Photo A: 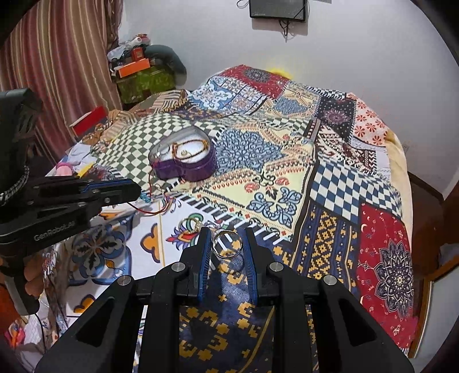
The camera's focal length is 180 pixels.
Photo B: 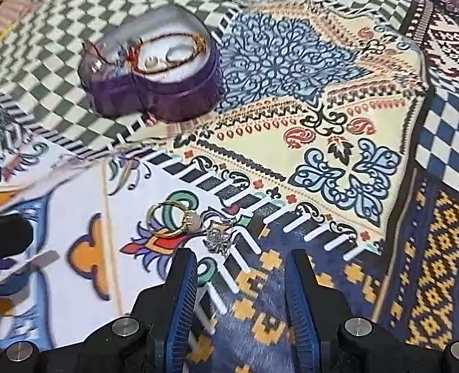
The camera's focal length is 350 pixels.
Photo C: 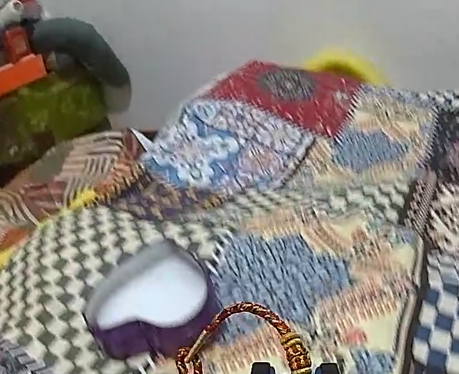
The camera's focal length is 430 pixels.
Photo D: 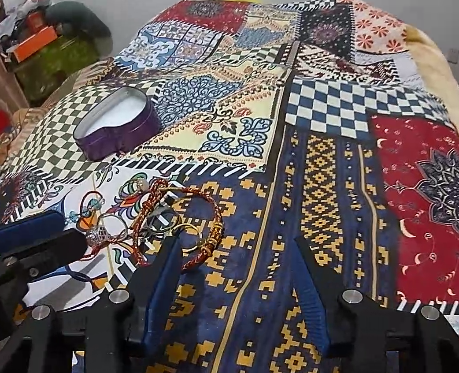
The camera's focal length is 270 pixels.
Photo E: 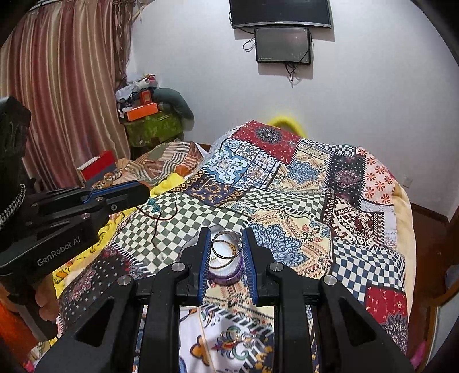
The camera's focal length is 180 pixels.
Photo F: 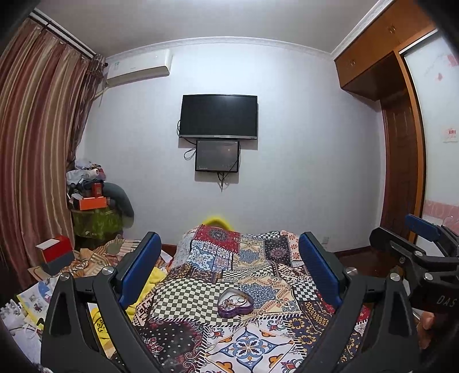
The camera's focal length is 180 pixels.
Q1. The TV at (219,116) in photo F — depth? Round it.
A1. about 155 cm

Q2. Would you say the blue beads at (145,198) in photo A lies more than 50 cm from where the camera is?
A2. no

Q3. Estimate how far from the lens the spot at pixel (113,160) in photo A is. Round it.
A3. about 28 cm

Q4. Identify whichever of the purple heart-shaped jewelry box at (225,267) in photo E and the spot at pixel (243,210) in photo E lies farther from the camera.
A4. the spot at pixel (243,210) in photo E

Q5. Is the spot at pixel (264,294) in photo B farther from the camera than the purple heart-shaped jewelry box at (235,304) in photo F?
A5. no

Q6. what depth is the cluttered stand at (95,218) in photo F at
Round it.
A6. about 122 cm

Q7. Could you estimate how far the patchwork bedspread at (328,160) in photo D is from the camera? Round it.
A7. about 22 cm

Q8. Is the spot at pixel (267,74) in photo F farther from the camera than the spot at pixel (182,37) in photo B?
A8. yes

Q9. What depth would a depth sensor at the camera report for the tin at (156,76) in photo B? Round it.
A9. about 22 cm

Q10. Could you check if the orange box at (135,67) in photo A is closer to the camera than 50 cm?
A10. no

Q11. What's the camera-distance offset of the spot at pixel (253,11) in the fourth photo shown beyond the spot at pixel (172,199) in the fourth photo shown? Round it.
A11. about 45 cm

